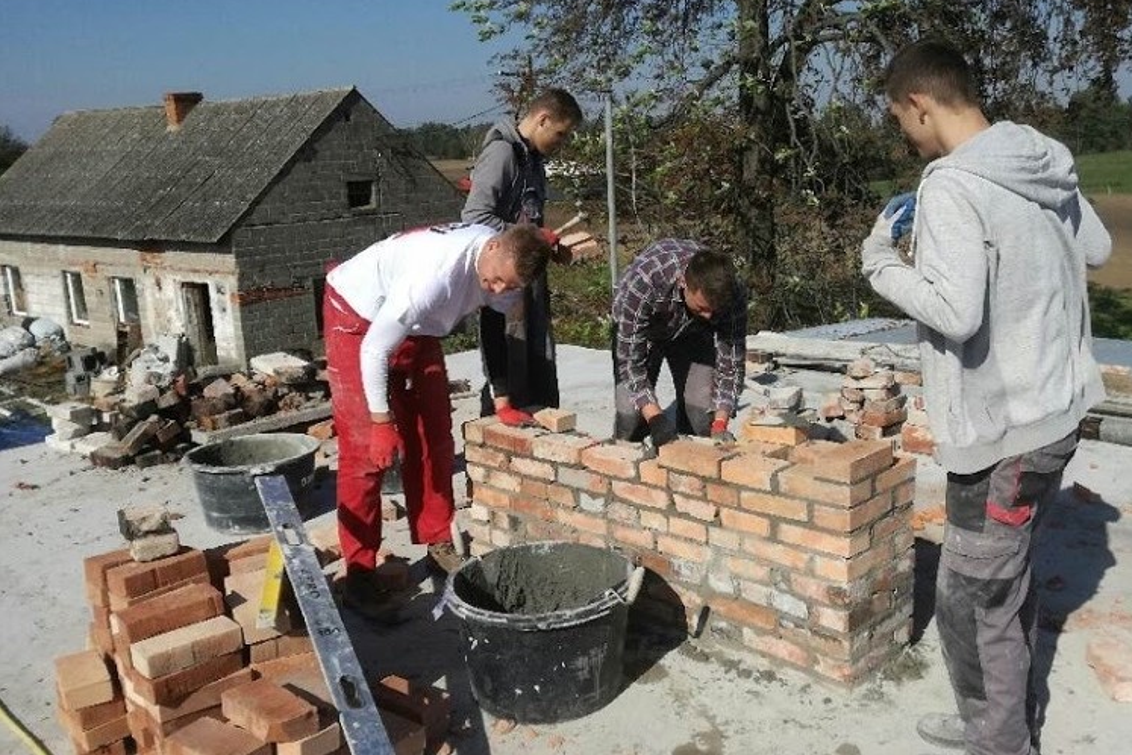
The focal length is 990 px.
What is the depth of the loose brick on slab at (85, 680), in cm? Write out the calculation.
Edge pixels: (55, 688), (111, 674)
Real size ≈ 18.3 cm
Apparent size = √((111 - 55)² + (688 - 674)²) = 58 px
Depth = focal length · real size / apparent size = 990 · 18.3 / 58 = 312.4 cm
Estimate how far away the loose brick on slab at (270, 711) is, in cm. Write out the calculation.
Edge pixels: (229, 689), (311, 734)
Real size ≈ 25.8 cm
Apparent size = √((311 - 229)² + (734 - 689)²) = 94 px
Depth = focal length · real size / apparent size = 990 · 25.8 / 94 = 271.7 cm
